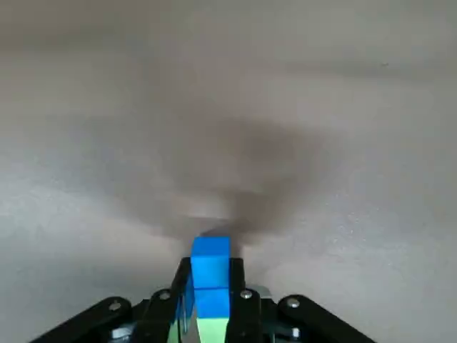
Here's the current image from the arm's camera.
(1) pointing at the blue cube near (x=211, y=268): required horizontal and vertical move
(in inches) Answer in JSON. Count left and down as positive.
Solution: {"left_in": 0.0, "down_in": -0.4}
